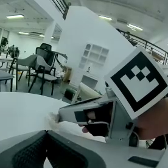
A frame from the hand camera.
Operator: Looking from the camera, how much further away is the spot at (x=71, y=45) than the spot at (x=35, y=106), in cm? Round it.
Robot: 381
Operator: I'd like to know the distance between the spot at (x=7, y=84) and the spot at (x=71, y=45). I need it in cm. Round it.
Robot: 328
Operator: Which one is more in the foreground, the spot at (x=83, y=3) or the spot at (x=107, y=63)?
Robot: spot at (x=107, y=63)
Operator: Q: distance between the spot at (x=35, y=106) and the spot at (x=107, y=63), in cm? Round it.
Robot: 404
